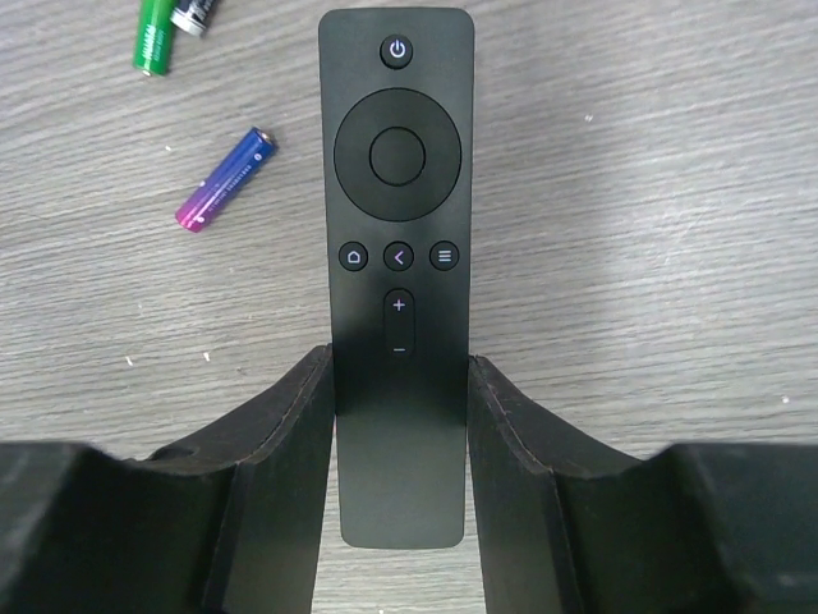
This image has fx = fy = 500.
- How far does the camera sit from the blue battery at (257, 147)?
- It's 16.5 cm away.
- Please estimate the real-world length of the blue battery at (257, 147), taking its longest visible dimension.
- 4.4 cm, roughly.
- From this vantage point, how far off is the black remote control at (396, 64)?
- Its depth is about 11.8 cm.
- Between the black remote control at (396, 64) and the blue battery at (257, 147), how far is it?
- 6.7 cm or so.
